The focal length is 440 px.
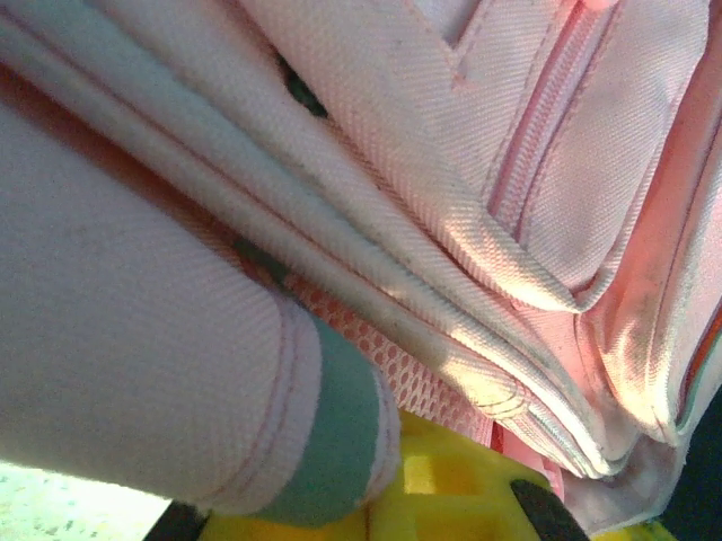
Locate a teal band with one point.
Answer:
(327, 440)

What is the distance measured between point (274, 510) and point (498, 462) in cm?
3.5

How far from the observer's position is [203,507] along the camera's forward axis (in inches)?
2.02

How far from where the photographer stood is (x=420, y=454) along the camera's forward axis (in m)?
0.07

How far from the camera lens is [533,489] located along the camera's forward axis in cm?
6.0

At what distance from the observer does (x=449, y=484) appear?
0.07 metres

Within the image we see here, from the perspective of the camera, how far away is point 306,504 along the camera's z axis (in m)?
0.05

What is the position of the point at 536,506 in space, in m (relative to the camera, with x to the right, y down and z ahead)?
(0.023, 0.031, 0.056)

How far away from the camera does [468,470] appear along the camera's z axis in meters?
0.07

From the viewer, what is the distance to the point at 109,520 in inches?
5.04

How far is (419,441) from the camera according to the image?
7.2 centimetres

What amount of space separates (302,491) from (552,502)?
33 millimetres

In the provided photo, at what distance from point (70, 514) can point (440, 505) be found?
11.7cm

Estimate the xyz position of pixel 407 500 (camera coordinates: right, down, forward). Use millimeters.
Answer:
(6, 31, 58)
